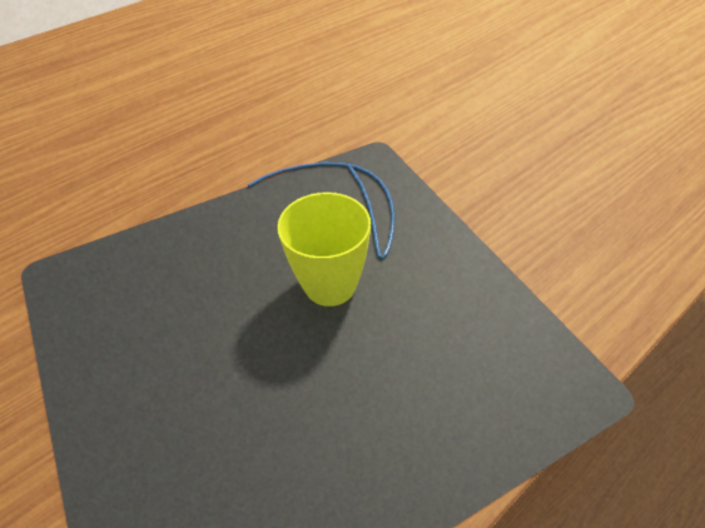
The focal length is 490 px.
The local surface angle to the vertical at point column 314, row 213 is 6 deg.
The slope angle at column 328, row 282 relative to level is 81 deg.
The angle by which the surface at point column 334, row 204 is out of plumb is 4 deg.
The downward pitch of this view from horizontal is 49 deg.
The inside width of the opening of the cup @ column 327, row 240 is 6 cm.
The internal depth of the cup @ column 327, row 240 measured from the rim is 7 cm.
